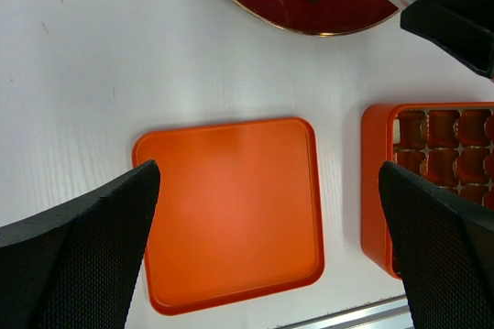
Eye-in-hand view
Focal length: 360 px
[request] On the image's horizontal axis, does the orange lid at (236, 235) fall left or right of the orange gridded box at (468, 147)?
[reply] Left.
[request] Take the orange gridded box at (468, 147) as the reference point: in the frame, is the orange lid up or down from it?
[reply] Down.
